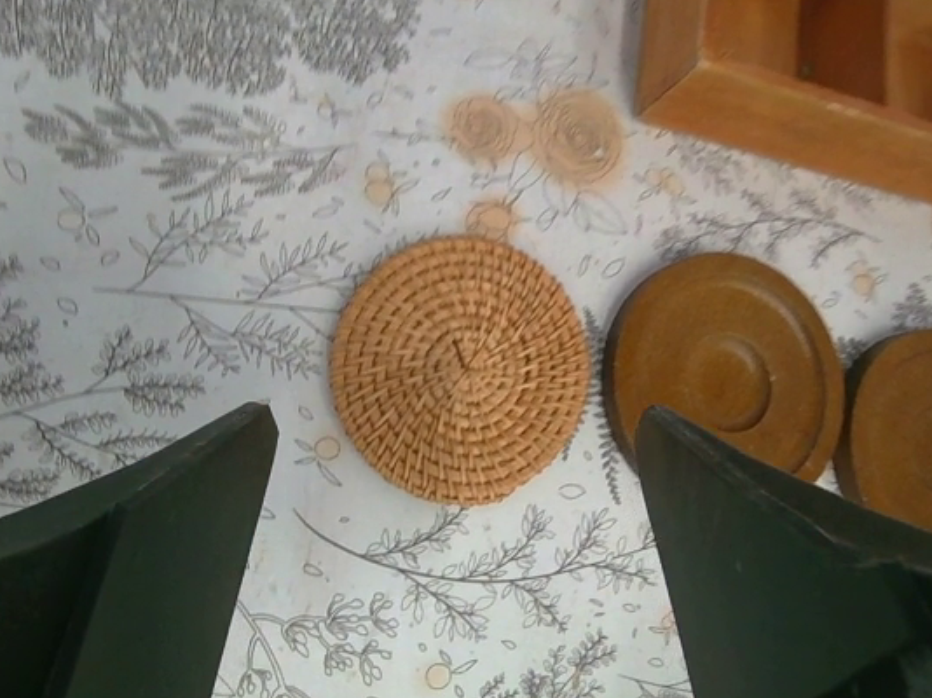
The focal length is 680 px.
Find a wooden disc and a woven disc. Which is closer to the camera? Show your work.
Wooden disc: at (719, 342), depth ≈ 28.2 cm
Woven disc: at (459, 356), depth ≈ 25.1 cm
Depths: 25.1 < 28.2
Closer to the camera: woven disc
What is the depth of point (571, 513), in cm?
26.0
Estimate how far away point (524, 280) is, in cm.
26.0
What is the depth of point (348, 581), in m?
0.23
